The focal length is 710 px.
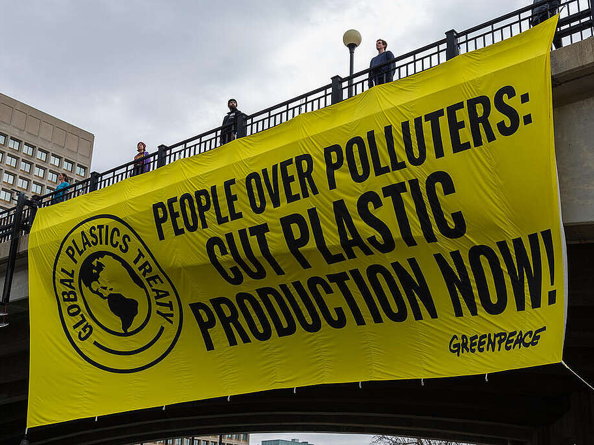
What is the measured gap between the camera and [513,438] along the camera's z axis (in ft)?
97.1

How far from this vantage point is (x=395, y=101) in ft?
42.9

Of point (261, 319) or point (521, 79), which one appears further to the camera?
point (261, 319)

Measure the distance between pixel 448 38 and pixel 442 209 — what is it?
145 inches

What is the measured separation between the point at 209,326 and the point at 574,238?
8.05m

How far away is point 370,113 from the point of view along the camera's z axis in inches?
525

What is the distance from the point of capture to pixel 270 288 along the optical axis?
14.7m

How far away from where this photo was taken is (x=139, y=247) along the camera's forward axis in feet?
54.5

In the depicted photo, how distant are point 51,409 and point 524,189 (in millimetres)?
13023

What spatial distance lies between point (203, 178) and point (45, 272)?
5760mm

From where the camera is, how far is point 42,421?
18.1m

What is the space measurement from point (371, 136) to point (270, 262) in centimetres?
337

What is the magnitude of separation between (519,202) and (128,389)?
10129 millimetres

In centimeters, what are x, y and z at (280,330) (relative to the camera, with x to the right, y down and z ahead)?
(-34, 225, 1482)

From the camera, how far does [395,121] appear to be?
508 inches

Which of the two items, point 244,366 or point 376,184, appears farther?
point 244,366

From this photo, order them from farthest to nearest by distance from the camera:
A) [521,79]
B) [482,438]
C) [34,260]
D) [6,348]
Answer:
[482,438], [6,348], [34,260], [521,79]

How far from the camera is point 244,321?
1538 cm

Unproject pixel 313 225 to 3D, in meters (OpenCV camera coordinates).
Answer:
(0.32, 0.06, 13.78)

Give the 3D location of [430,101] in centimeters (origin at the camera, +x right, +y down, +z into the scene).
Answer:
(236, -214, 1253)

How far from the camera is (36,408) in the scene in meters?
18.3

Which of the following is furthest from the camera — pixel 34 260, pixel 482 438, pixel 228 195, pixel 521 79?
pixel 482 438

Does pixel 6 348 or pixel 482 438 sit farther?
pixel 482 438
